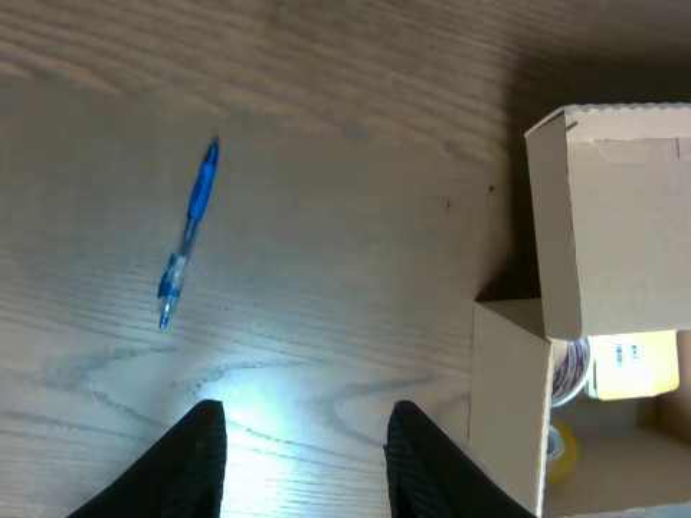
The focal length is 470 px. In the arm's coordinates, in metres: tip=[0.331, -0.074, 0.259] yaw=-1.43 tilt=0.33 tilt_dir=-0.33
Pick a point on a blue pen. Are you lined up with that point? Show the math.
Blue pen: at (173, 278)
Where the gripper would land: (247, 247)
Gap right in the picture ≈ -0.056 m
Gap up in the picture ≈ -0.022 m
Picture right, in the arm's axes = (cos(yaw), sin(yaw)) = (cos(-1.43), sin(-1.43)) = (0.140, -0.990)
Picture up, in the arm's axes = (-sin(yaw), cos(yaw)) = (0.990, 0.140)
Move = gap right · picture right + gap up · picture up = -0.056 · (0.140, -0.990) + (-0.022) · (0.990, 0.140) = (-0.030, 0.052) m
Goal = tip + move = (0.331, -0.074) + (-0.030, 0.052) = (0.301, -0.022) m
Length of the move = √((-0.030)² + 0.052²) = 0.060 m
Lined up (within 0.02 m)? 0.060 ≥ 0.02, so no
